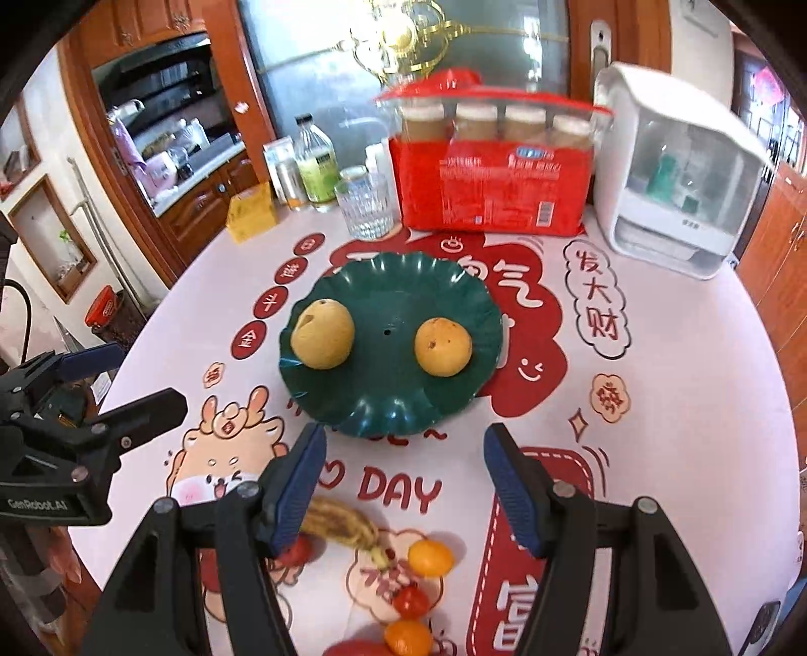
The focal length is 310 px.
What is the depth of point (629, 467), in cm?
21.8
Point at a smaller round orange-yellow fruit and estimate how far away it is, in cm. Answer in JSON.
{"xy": [429, 559], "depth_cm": 18.7}
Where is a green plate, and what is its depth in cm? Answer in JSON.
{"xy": [379, 392], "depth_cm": 29.7}
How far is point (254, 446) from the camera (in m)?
0.28
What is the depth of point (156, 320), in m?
0.45
